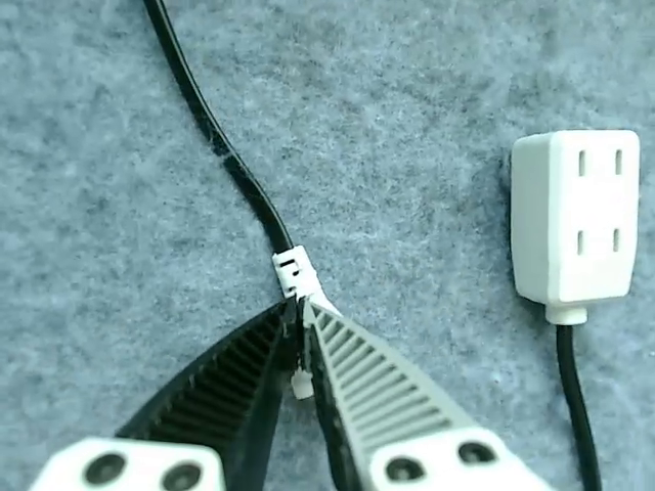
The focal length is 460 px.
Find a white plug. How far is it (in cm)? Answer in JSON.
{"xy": [576, 176], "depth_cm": 12.3}
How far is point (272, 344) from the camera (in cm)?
10.9
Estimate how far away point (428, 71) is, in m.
0.14
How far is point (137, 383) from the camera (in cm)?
12.2
